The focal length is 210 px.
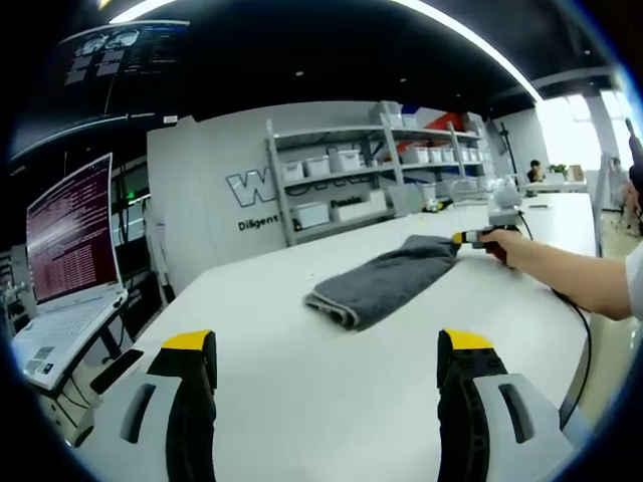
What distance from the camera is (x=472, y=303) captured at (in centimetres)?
25.4

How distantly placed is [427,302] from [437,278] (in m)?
0.093

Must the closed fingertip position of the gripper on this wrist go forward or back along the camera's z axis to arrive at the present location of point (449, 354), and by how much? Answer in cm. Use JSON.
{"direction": "back", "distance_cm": 4.8}

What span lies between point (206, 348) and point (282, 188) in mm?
2163

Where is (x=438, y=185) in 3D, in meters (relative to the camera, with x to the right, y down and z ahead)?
(1.797, -0.875, 2.989)

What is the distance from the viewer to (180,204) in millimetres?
2180

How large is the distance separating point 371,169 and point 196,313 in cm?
245.3

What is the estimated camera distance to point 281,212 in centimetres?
269.5

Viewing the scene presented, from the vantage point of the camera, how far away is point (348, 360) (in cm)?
22.5

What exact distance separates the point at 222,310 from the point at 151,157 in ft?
9.143

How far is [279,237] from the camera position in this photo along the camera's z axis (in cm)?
279.1

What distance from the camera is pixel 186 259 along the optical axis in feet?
7.319

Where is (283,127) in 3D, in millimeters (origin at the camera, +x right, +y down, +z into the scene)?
(-594, -1599, 2679)

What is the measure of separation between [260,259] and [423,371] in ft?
3.047

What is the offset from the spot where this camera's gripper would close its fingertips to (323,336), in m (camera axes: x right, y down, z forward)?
(-0.002, 0.090, 0.164)

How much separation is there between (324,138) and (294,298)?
8.416 ft

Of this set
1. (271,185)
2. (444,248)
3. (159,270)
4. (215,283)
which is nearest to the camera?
(444,248)

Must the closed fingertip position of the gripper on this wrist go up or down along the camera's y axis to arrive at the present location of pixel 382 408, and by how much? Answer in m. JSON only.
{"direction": "down", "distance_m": 0.102}

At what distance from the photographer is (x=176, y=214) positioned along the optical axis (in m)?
2.157

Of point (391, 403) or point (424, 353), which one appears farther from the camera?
point (424, 353)

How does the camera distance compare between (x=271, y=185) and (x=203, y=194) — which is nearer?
(x=203, y=194)

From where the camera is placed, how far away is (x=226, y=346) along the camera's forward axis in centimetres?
29.2

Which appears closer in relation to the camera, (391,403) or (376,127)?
(391,403)

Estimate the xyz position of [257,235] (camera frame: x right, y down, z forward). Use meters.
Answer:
(-0.889, -0.061, 2.691)

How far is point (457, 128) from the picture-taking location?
3794 millimetres

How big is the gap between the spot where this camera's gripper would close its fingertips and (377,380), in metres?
0.125

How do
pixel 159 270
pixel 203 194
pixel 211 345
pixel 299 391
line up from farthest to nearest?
pixel 203 194 → pixel 159 270 → pixel 299 391 → pixel 211 345
